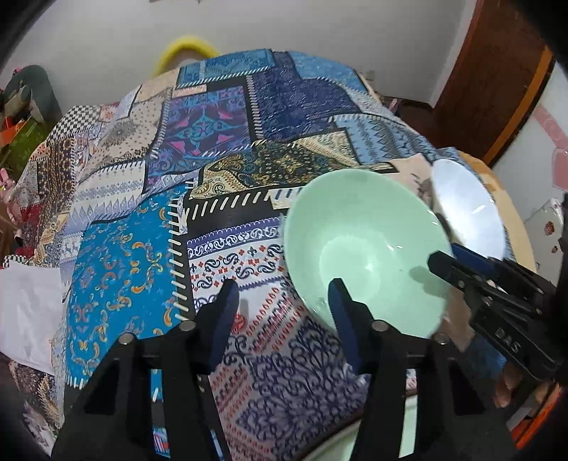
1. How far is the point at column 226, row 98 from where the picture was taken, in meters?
0.416
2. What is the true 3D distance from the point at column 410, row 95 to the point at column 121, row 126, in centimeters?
217.3
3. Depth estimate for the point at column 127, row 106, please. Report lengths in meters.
0.396
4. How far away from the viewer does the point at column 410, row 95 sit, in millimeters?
1507
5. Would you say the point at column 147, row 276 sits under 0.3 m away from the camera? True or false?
True.
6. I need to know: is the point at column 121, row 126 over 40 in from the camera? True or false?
False.
